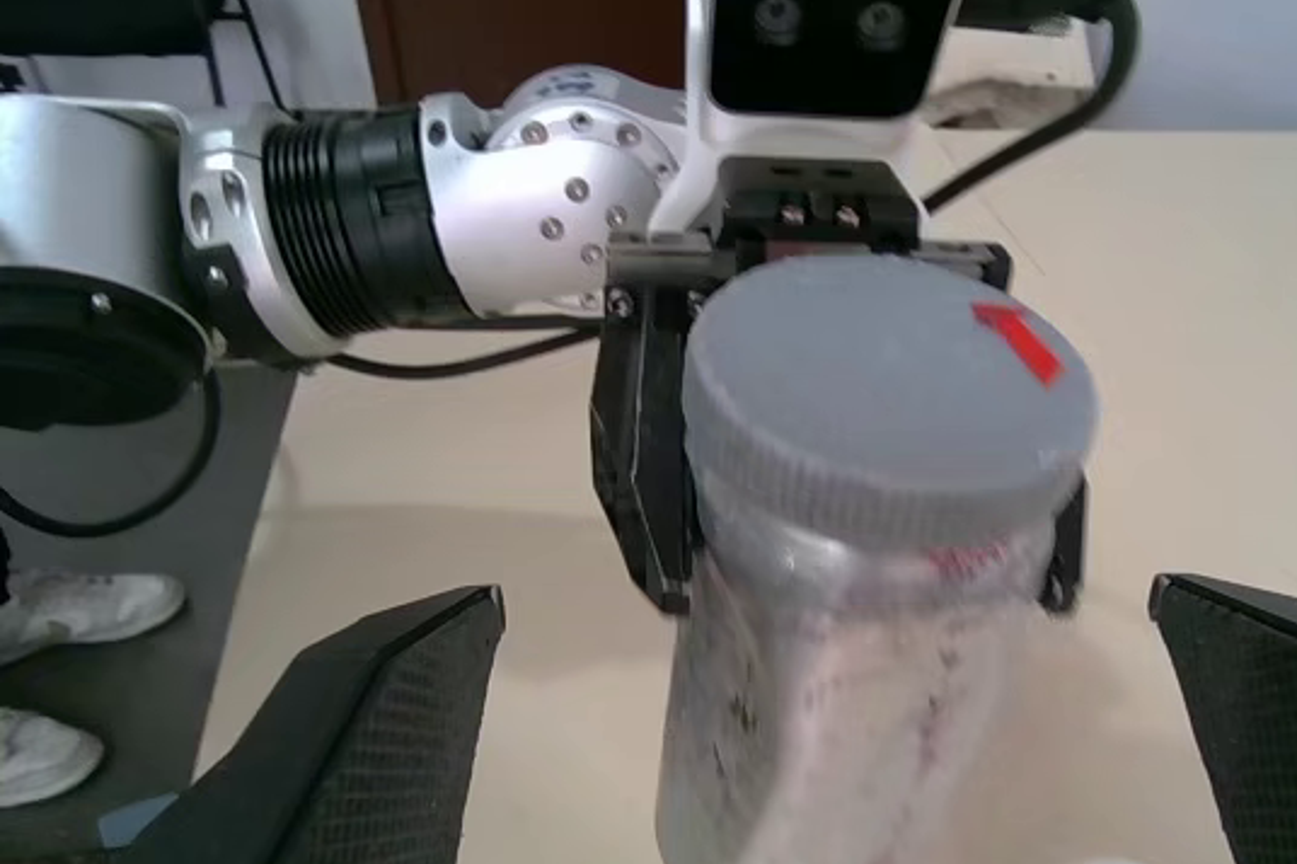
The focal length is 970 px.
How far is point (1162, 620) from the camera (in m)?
0.101
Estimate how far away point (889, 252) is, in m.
0.169
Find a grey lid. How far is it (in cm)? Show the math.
Position in the image: (867, 407)
Edges: (683, 401), (1094, 401)
Apparent size = 1094 - 683 = 411 px
Actual size: about 4.7 cm
Distance from the camera = focal length * actual size / apparent size = 970 * 4.7 / 411 = 11.1 cm
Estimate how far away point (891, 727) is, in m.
0.121
